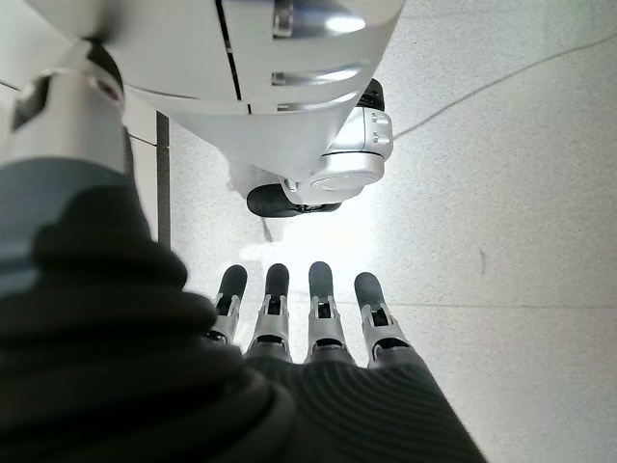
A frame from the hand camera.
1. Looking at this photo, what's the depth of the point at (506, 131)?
Approx. 49.6 centimetres.
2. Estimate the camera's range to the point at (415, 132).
Approx. 50.3 centimetres.
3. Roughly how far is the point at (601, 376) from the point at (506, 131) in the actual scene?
Approx. 48.9 centimetres.
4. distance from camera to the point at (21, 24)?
Approx. 22.5 centimetres.
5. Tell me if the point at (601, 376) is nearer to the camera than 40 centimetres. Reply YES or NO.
NO.
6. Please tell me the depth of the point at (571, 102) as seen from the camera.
Approx. 48.5 centimetres.
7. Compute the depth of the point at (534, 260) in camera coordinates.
Approx. 50.3 centimetres.
